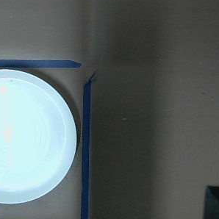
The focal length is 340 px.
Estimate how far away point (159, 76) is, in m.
0.443
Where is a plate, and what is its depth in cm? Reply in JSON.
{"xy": [8, 134], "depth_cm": 45.9}
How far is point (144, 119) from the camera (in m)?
0.453
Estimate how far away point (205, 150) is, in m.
0.457
